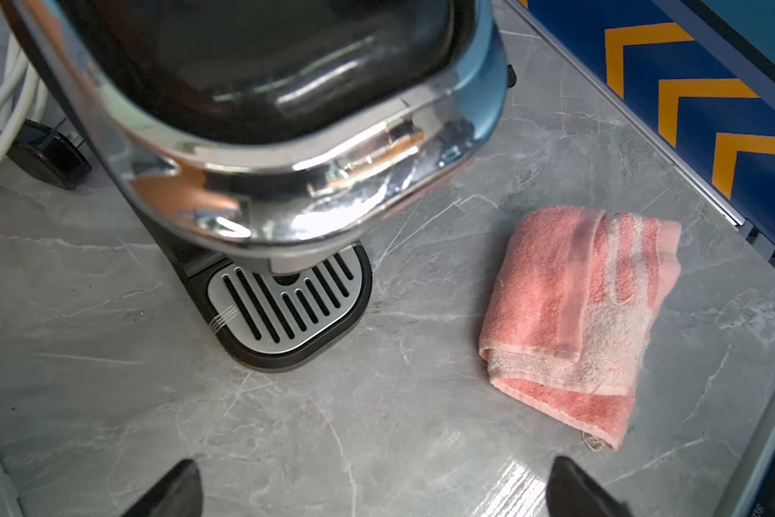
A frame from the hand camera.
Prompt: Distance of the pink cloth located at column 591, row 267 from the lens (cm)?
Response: 27.5 centimeters

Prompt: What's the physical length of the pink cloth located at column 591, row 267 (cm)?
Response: 14.5 centimeters

